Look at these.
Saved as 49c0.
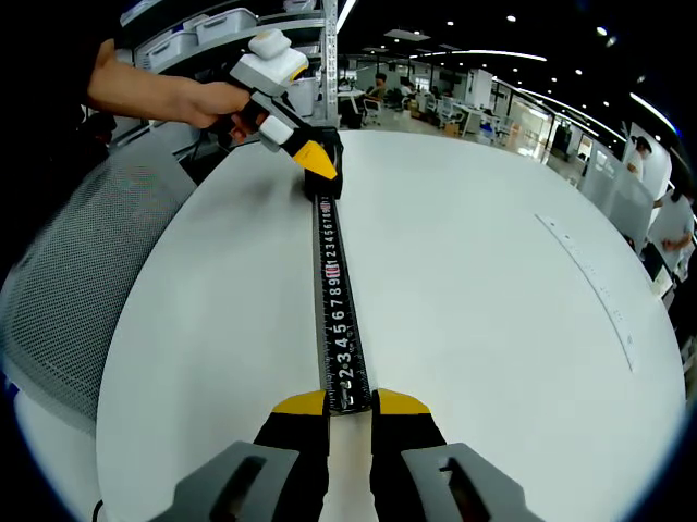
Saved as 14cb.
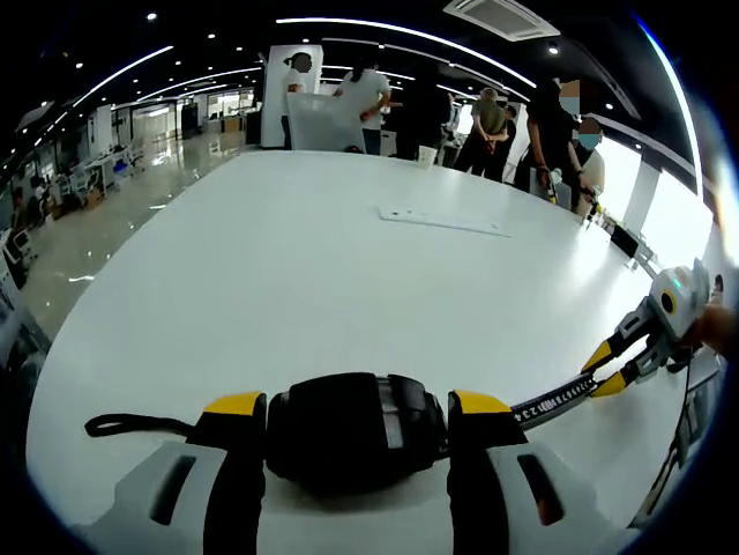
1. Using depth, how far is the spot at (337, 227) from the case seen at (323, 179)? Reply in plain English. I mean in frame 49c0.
The distance is about 0.074m.
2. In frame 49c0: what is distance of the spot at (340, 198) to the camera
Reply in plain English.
Roughly 0.274m from the viewpoint.
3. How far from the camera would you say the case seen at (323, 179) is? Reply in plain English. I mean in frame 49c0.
Somewhere near 0.246m.
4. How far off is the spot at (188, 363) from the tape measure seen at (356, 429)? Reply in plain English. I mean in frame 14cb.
Estimated: 0.174m.
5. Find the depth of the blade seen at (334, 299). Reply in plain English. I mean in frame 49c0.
Roughly 0.159m from the viewpoint.
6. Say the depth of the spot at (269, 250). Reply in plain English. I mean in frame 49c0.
Roughly 0.211m from the viewpoint.
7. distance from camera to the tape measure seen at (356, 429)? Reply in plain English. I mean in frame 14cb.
0.073m, roughly.
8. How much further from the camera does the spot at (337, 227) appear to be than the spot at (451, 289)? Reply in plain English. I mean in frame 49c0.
It's 0.033m deeper.
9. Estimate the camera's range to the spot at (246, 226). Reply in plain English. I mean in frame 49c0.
Its depth is about 0.238m.
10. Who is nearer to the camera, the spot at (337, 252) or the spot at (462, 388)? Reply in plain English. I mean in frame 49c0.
The spot at (462, 388) is nearer the lens.
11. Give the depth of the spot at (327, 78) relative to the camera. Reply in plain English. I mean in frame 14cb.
It's roughly 3.988m from the lens.
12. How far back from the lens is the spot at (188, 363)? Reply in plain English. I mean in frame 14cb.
The spot at (188, 363) sits about 0.161m away.
